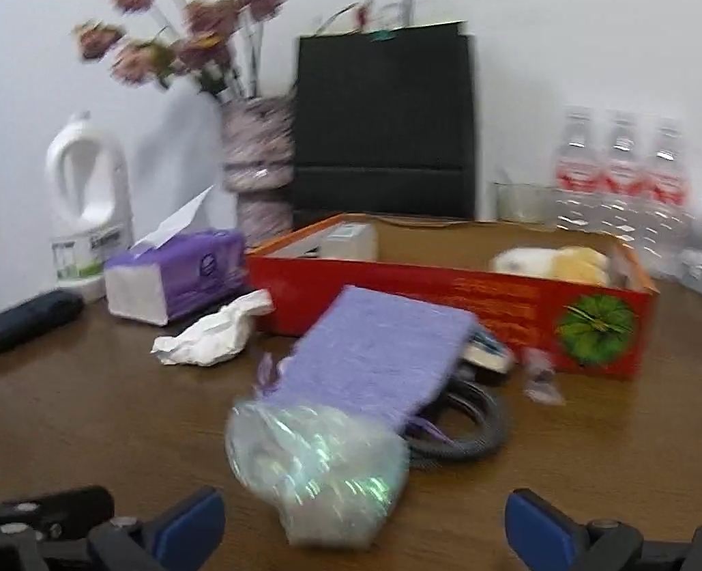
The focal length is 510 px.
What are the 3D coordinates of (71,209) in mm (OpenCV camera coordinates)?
(-342, -106, 555)

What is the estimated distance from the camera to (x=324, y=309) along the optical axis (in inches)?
15.85

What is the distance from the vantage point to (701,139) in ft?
1.85

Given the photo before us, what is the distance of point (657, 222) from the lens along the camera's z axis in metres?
0.58

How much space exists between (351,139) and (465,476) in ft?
1.72

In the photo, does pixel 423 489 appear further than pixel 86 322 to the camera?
No

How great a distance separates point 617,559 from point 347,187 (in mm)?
650

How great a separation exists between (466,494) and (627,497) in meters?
0.09

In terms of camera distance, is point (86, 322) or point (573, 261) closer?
point (573, 261)

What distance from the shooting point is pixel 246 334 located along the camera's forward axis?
397mm

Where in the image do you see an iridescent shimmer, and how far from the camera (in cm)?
[318, 474], 18.7 cm

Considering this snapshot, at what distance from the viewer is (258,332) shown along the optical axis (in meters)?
0.44

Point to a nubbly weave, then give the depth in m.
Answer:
(376,354), 0.299 m

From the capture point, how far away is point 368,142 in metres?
0.67

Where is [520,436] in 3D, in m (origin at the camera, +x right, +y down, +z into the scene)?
(0.099, 0.086, 0.276)

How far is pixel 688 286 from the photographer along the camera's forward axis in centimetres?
57.1

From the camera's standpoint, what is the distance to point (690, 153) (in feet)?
1.89

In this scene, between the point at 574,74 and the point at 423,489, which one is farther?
the point at 574,74

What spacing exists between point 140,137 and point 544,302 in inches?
36.65
